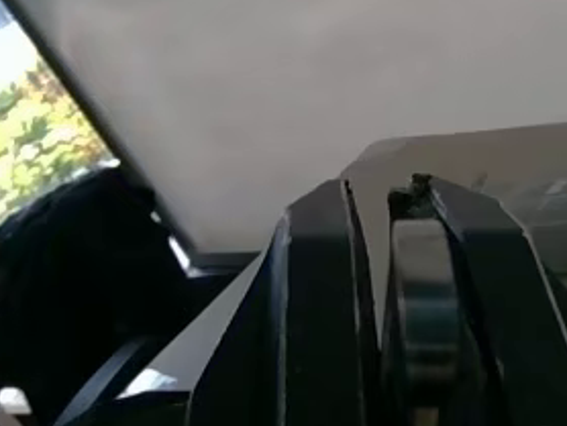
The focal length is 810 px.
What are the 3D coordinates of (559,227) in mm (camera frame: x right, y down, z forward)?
(184, 9, 532)

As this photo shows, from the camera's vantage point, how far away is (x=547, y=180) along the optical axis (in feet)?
1.970

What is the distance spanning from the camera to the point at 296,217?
3.35 inches

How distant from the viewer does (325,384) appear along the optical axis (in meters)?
0.064

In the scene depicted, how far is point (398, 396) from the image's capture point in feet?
0.223

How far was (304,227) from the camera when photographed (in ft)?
0.270

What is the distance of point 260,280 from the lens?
0.080 m

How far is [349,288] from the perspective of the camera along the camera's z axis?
0.074 m

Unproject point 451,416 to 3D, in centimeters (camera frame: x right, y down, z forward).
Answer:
(1.4, 1.7, 6.8)

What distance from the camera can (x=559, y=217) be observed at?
53.8cm

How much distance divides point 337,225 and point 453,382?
22 millimetres

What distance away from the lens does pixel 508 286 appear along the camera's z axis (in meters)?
0.073

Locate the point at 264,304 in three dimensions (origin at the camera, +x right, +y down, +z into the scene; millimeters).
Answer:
(-2, 8, 76)
